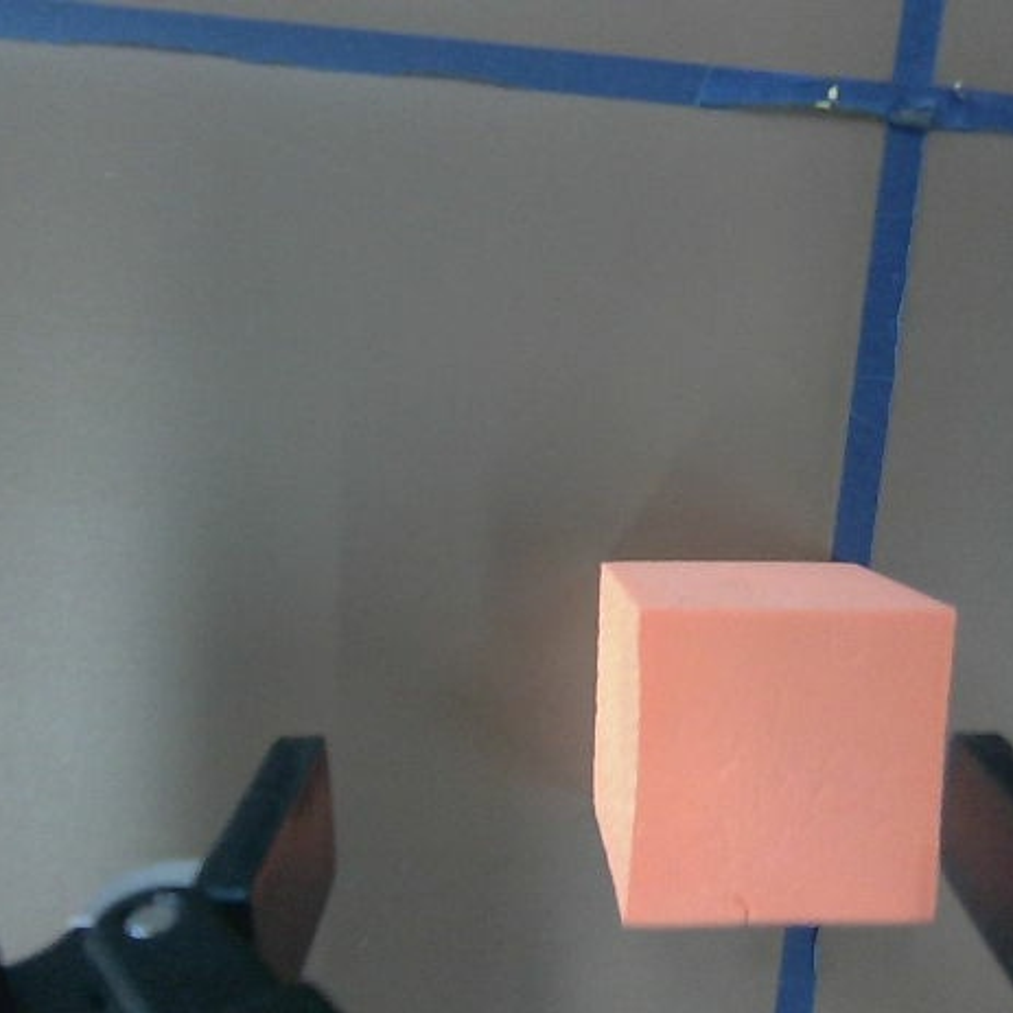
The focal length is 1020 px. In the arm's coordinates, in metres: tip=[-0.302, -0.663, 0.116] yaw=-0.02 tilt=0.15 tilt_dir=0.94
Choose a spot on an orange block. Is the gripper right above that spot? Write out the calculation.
Orange block: pixel (773, 694)
Where the gripper would land: (592, 666)
Offset right in the image ≈ 0.030 m
Offset up in the image ≈ 0.004 m
Image right, in the arm's axes = (cos(yaw), sin(yaw)) = (cos(-0.02), sin(-0.02)) = (1.000, -0.020)
Image up, in the arm's axes = (-sin(yaw), cos(yaw)) = (0.020, 1.000)
Move = offset right × image right + offset up × image up = 0.030 × (1.000, -0.020) + 0.004 × (0.020, 1.000) = (0.030, 0.003) m
Goal = tip + move = (-0.302, -0.663) + (0.030, 0.003) = (-0.272, -0.660) m
Distance to move = √(0.030² + 0.003²) = 0.030 m
Lined up (within 0.02 m)? 0.030 ≥ 0.02, so no
